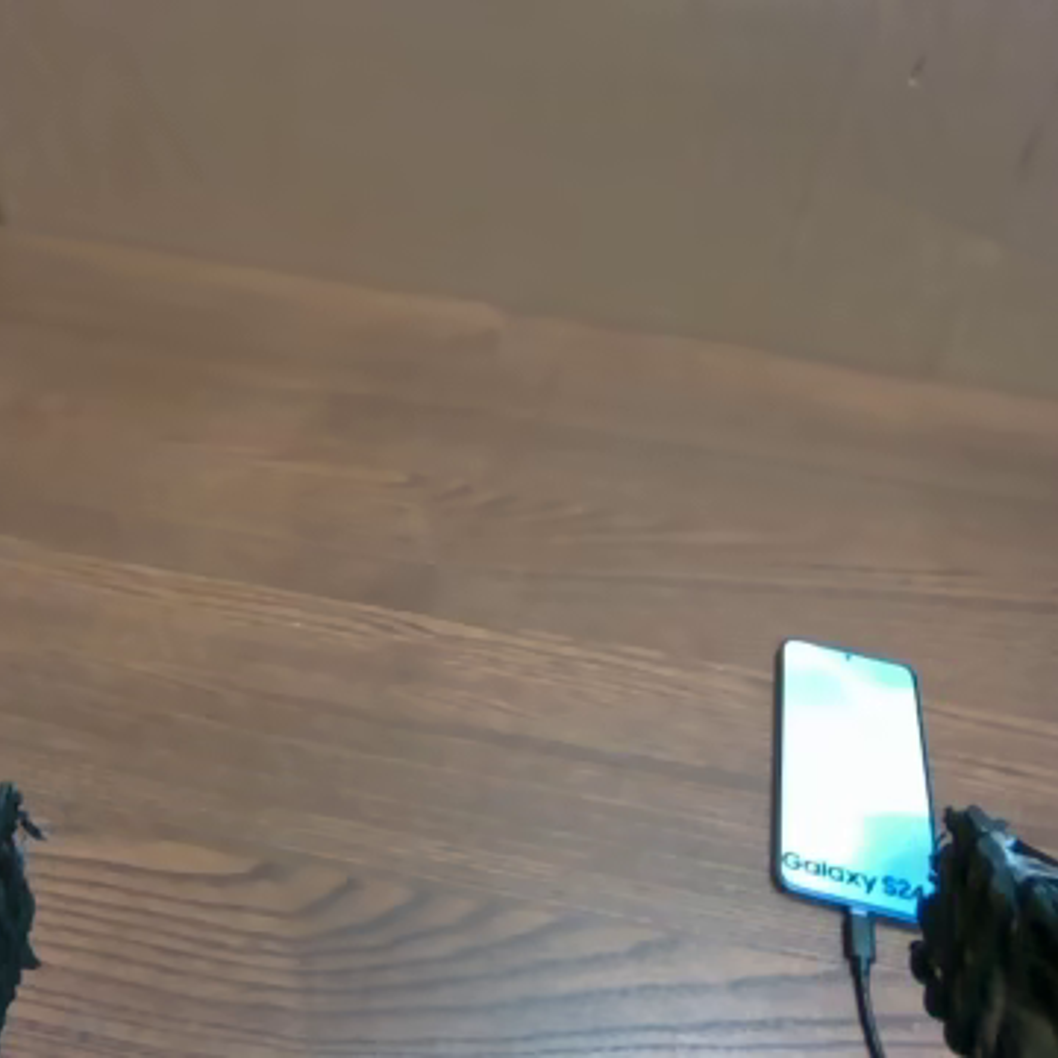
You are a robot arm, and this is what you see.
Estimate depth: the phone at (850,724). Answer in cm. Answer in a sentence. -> From the lens, the phone at (850,724) is about 50.1 centimeters away.
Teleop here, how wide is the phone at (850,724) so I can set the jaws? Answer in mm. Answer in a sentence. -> The span of the phone at (850,724) from edge to edge is 79 millimeters.
